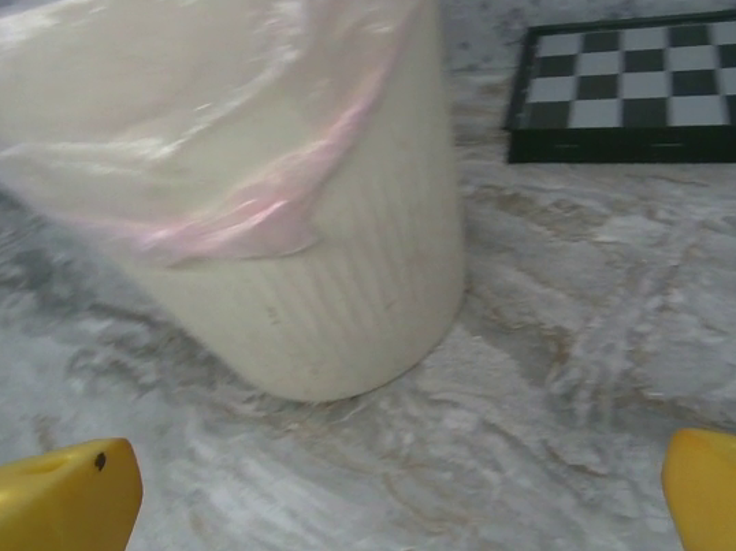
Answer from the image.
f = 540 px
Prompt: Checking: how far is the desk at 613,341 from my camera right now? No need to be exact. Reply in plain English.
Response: It's roughly 361 millimeters from the lens.

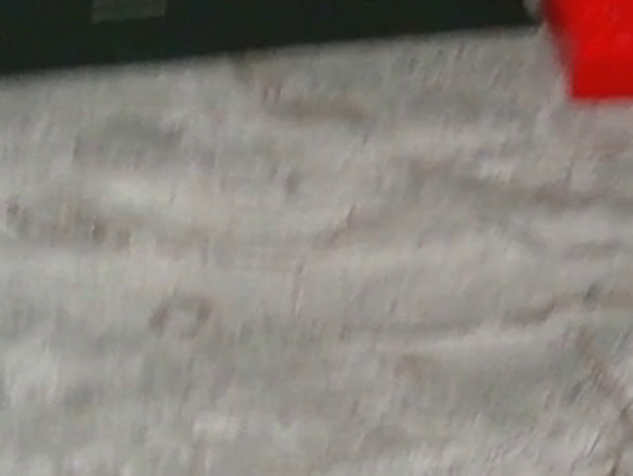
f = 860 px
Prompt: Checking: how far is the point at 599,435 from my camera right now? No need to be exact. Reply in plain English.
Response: It's roughly 179 millimeters from the lens.

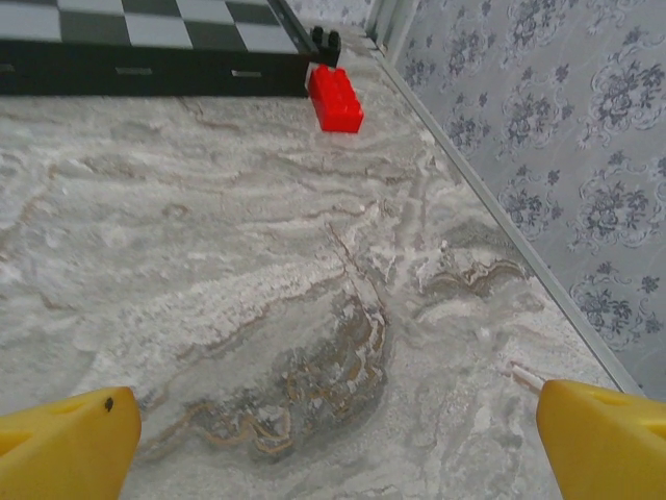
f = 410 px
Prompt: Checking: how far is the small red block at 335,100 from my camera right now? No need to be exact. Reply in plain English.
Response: It's roughly 330 millimeters from the lens.

